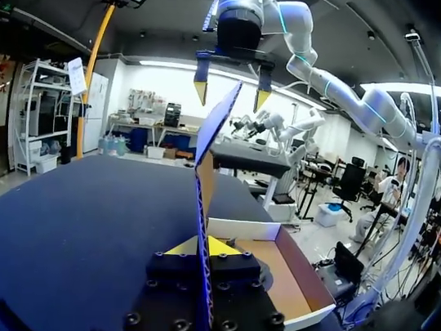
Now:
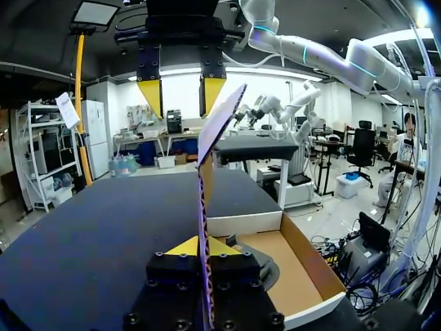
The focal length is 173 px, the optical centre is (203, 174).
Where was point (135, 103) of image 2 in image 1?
[139, 87]
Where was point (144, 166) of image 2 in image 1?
[133, 152]
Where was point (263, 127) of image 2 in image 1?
[257, 140]
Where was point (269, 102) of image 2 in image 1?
[273, 119]
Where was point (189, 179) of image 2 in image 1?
[185, 176]
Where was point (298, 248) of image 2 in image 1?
[291, 261]
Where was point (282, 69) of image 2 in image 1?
[290, 90]
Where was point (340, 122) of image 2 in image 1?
[333, 153]
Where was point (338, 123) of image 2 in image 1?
[331, 154]
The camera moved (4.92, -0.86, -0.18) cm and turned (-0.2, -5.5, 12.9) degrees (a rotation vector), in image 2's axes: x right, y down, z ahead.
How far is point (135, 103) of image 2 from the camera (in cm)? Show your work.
Match in image 1: (139, 87)
Lens distortion: too large to triangulate
Estimated depth ≈ 441.4 cm
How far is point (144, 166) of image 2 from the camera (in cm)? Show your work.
Match in image 1: (133, 152)
Lens distortion: too large to triangulate
Estimated depth ≈ 432.7 cm
